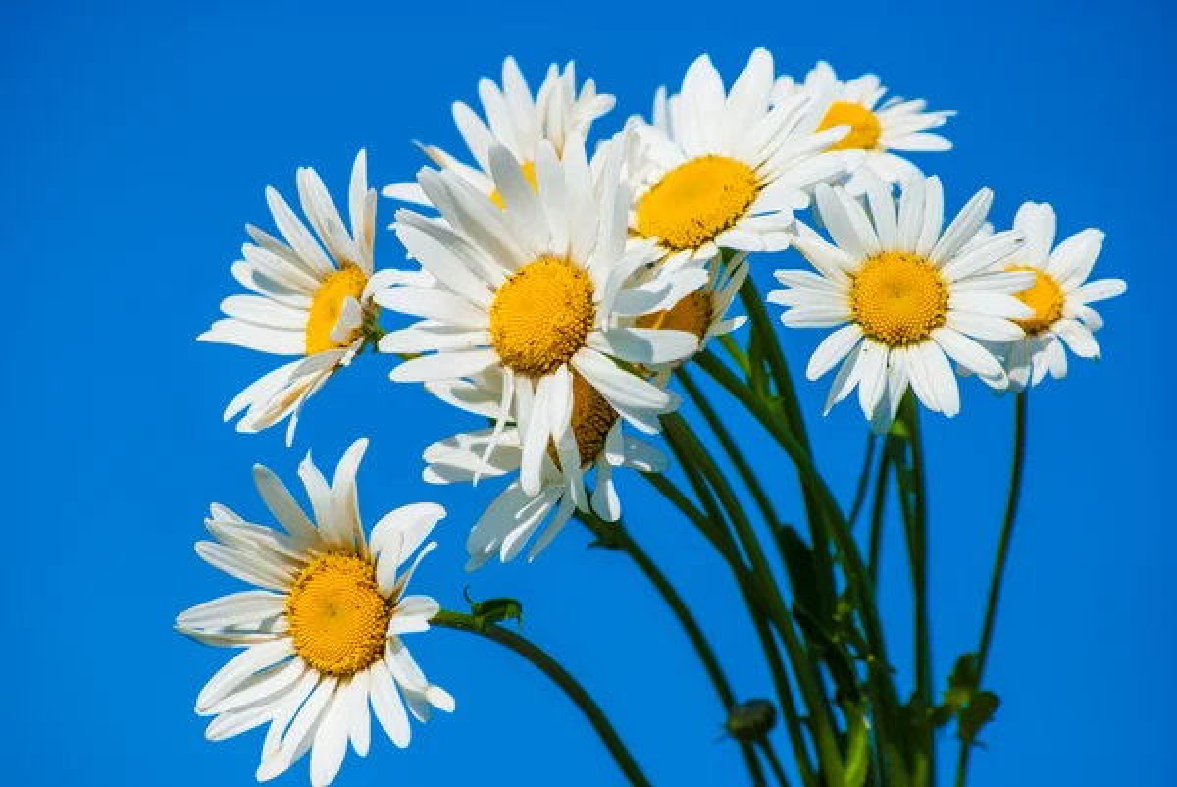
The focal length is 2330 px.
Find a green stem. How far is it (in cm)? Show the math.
Location: (795, 426)
Endpoints: (748, 277), (830, 611)
Size in the image = sqrt((830 - 748)**2 + (611 - 277)**2) = 344 px
Actual size ~ 5.5 cm
Depth = focal length * actual size / size in the image = 2330 * 5.5 / 344 = 37.3 cm
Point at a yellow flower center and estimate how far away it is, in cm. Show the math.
Location: (338, 615)
Endpoints: (334, 554), (344, 676)
Size in the image = sqrt((344 - 334)**2 + (676 - 554)**2) = 122 px
Actual size ~ 1.8 cm
Depth = focal length * actual size / size in the image = 2330 * 1.8 / 122 = 34.4 cm
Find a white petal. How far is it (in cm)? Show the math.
Location: (446, 366)
Endpoints: (389, 375), (497, 356)
Size in the image = sqrt((497 - 389)**2 + (375 - 356)**2) = 110 px
Actual size ~ 1.5 cm
Depth = focal length * actual size / size in the image = 2330 * 1.5 / 110 = 31.8 cm
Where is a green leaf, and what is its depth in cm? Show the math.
Location: (801, 570)
Endpoints: (783, 524), (818, 617)
Size in the image = sqrt((818 - 783)**2 + (617 - 524)**2) = 99 px
Actual size ~ 1.6 cm
Depth = focal length * actual size / size in the image = 2330 * 1.6 / 99 = 37.7 cm
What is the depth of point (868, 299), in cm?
34.7
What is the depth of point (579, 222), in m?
0.321
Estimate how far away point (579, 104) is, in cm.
39.5
